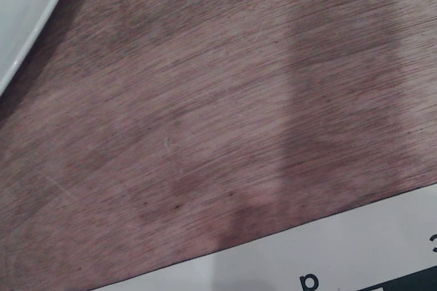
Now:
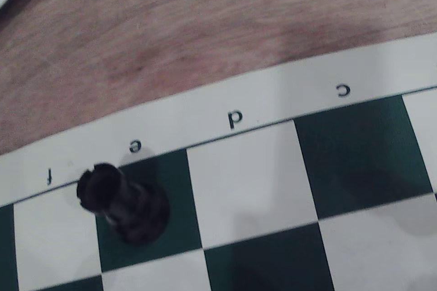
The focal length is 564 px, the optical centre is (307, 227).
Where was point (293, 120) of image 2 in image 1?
[382, 287]
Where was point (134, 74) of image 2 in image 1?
[171, 215]
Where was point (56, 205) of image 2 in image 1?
out of view
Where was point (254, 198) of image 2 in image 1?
out of view
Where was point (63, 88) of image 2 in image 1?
[83, 227]
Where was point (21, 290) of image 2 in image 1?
out of view
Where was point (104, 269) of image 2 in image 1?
out of view
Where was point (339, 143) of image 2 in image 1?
out of view
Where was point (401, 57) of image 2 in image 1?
out of view
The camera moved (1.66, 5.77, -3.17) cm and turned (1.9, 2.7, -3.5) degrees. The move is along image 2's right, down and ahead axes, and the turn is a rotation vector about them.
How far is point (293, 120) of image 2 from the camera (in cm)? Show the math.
Match in image 1: (382, 287)
Lens distortion: small
With the camera's turn undone = (382, 287) rotated by (-1.9, -2.7, 3.5) degrees = (351, 309)
Disparity in y = 309 - 120 = 189 px
Pixels from centre = 309 - 227 = 82 px
Depth = (focal length * move down - pixels from centre * move ahead) / disparity = (564 * 5.77 - 82 * (-3.17)) / 189 = (3254.28 - (-259.94)) / 189 = 3514.22 / 189 = 18.6 cm
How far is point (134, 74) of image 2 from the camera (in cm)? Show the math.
Match in image 1: (171, 215)
Lens distortion: too large to triangulate
Estimated depth ≈ 19.8 cm
